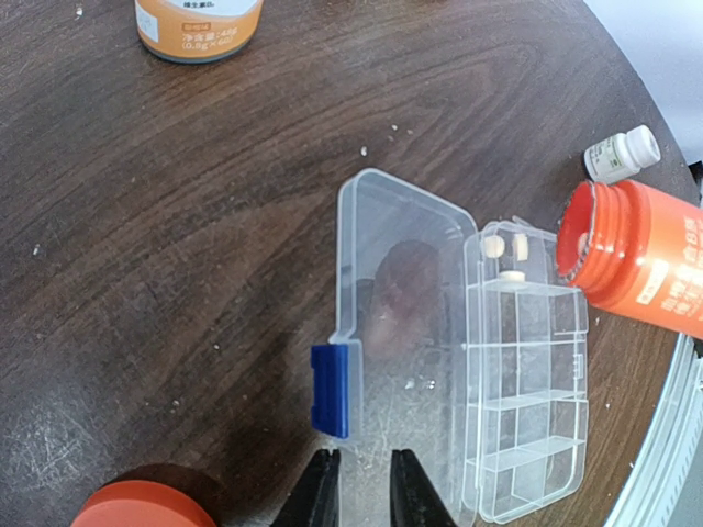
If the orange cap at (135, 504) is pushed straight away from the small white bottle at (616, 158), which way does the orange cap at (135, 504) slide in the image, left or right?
left
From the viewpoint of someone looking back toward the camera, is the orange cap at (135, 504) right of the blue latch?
yes
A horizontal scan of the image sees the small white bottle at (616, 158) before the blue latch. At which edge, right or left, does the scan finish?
left
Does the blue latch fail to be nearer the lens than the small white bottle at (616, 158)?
no
